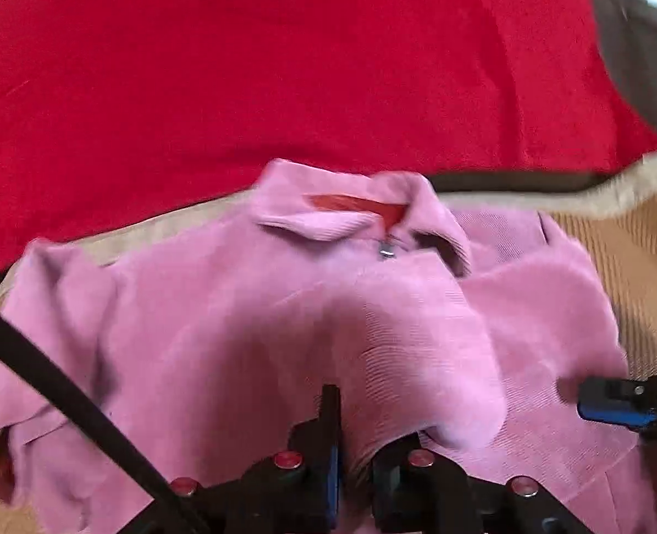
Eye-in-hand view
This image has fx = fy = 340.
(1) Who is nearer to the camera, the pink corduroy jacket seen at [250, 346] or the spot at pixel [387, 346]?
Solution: the spot at pixel [387, 346]
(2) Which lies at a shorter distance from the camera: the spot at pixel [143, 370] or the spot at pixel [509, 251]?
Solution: the spot at pixel [143, 370]
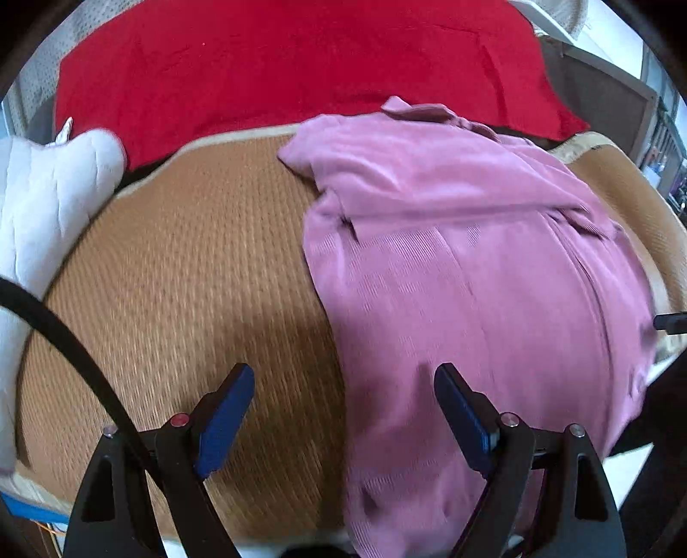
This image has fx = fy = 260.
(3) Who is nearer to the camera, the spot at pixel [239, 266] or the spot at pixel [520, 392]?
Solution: the spot at pixel [520, 392]
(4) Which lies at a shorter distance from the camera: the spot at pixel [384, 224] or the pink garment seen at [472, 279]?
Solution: the pink garment seen at [472, 279]
